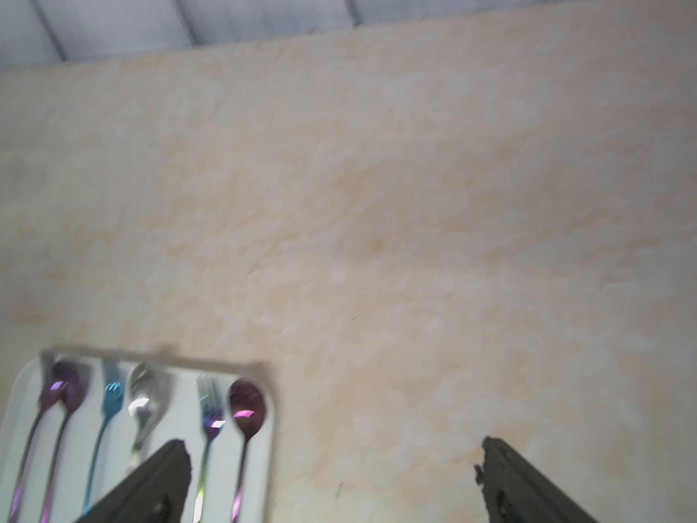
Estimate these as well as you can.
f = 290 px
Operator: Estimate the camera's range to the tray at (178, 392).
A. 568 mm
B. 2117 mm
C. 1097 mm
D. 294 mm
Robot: D
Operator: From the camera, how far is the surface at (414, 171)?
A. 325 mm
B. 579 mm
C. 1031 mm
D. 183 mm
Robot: A
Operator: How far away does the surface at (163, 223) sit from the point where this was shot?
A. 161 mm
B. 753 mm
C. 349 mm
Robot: C
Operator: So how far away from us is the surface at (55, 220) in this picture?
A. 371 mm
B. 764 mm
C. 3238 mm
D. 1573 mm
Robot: A
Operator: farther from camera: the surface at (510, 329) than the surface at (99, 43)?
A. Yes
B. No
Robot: B
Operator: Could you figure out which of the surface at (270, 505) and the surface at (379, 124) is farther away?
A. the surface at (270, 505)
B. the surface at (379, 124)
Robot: B
